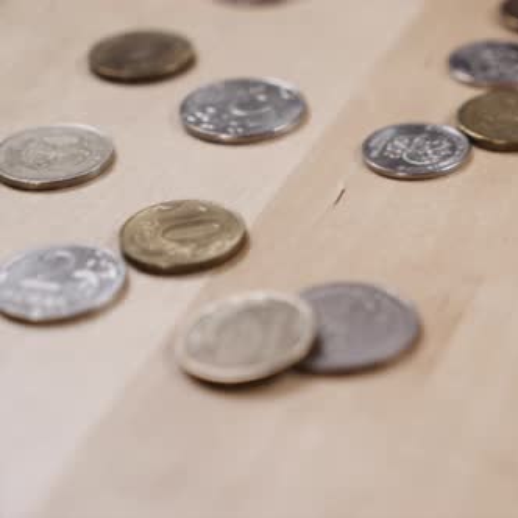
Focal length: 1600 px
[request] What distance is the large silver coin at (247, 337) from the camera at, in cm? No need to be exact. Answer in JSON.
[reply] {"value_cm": 26}
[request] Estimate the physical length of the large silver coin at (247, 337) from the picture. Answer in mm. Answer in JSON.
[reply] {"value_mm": 23}
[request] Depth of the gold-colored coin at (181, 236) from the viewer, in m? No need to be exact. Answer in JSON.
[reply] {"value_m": 0.28}
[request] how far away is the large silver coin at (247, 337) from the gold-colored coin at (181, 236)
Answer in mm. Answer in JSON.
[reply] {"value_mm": 33}
